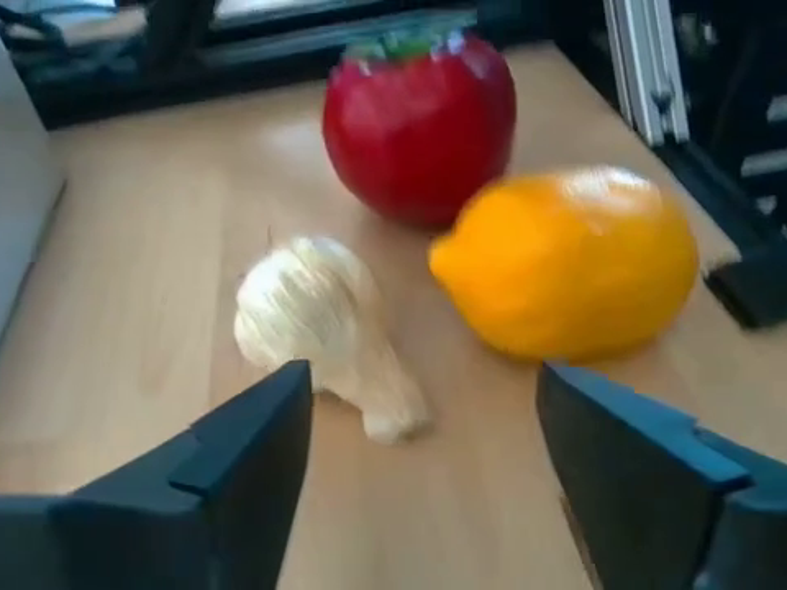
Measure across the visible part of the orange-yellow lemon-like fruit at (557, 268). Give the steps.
Physical size ≈ 6.7 cm
Edge pixels: (441, 285), (696, 249)
Size in pixels = √((696 - 441)² + (285 - 249)²) = 258 px
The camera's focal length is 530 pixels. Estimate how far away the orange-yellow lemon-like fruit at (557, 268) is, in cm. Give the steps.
Distance from the camera = focal length × physical size / size in pixels = 530 × 6.7 / 258 = 13.8 cm
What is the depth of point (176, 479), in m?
0.061
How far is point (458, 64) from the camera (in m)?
0.169
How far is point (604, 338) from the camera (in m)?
0.143
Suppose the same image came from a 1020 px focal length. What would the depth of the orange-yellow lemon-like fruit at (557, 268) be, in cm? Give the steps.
Distance from the camera = focal length × physical size / size in pixels = 1020 × 6.7 / 258 = 26.5 cm
